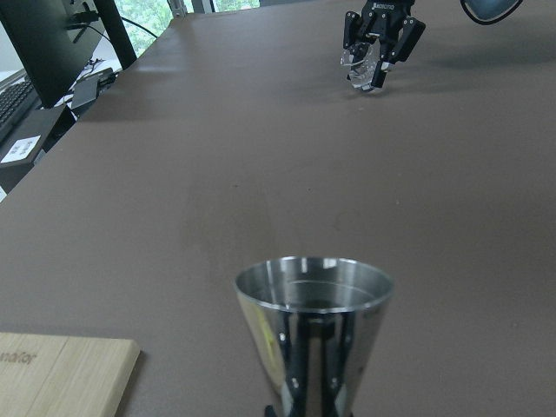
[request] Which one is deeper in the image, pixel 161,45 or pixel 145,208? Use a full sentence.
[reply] In this photo, of pixel 145,208 and pixel 161,45, the more distant one is pixel 161,45.
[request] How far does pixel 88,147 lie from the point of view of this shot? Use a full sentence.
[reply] The estimated depth of pixel 88,147 from the camera is 64.7 cm.
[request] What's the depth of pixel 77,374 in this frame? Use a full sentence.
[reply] Pixel 77,374 lies at roughly 32.7 cm from the camera.
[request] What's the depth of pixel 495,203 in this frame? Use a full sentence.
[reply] Pixel 495,203 lies at roughly 42.4 cm from the camera.
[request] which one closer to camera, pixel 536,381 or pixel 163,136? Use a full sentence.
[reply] Comparing pixel 536,381 and pixel 163,136, the smaller distance from the camera belongs to pixel 536,381.
